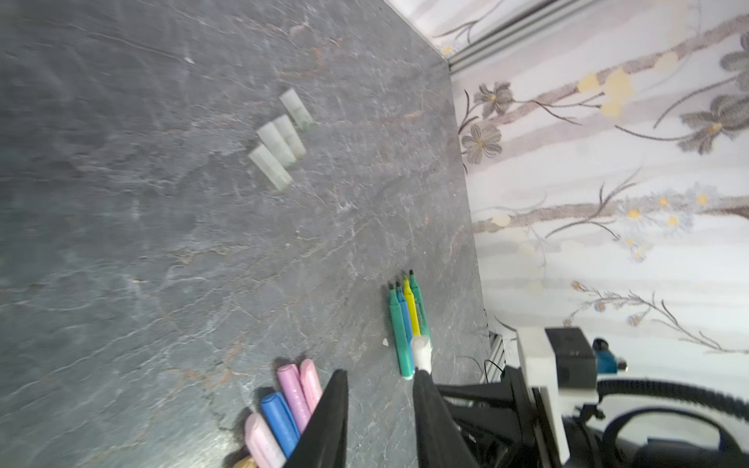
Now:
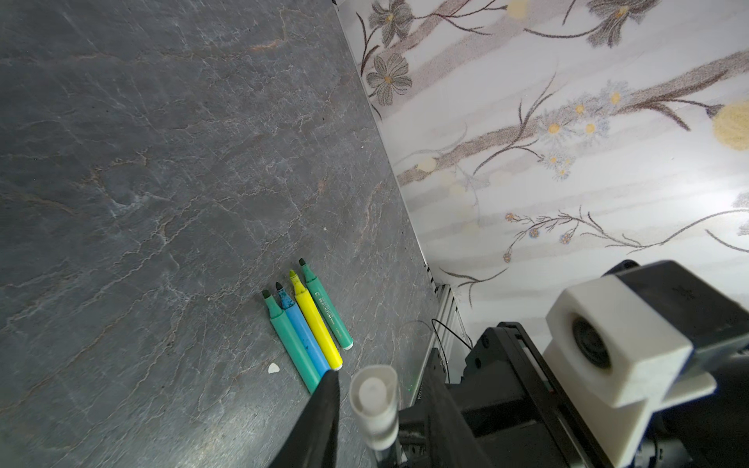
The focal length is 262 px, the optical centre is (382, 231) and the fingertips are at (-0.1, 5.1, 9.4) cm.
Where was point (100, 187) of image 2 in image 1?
[336, 194]
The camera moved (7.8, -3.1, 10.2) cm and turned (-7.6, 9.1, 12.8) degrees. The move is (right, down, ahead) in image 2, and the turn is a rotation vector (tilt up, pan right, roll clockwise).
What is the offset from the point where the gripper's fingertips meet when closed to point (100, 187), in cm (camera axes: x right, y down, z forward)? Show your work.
Same point in image 1: (336, 194)
Lens distortion: small
Corrected for the turn = (336, 194) rotated by (7.6, -9.1, -12.8) degrees = (278, 172)
Shift in x = 278 - 100 = 178 px
Pixels from centre = 278 - 382 = -104 px
Depth = (focal length · move right - pixels from centre · move ahead) / shift = (262 · 7.8 - (-104) · 10.2) / 178 = (2043.6 - (-1060.8)) / 178 = 3104.4 / 178 = 17.4 cm
Right of the camera ≈ -18.9 cm
Down from the camera ≈ -2.7 cm
From the fingertips = (right, down, depth) - fingertips = (-18.9, -2.7, 17.4) - (-0.1, 5.1, 9.4) = (-18.8, -7.8, 8.0) cm
Between the fingers? no
